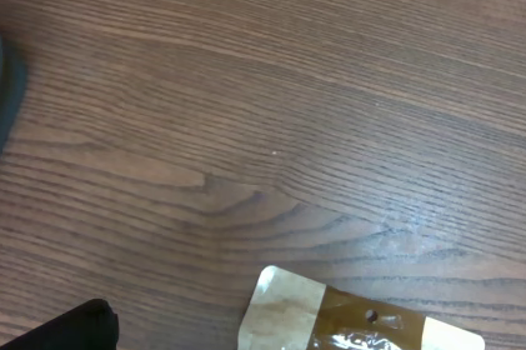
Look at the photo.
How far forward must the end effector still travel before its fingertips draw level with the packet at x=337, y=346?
Approx. 108mm
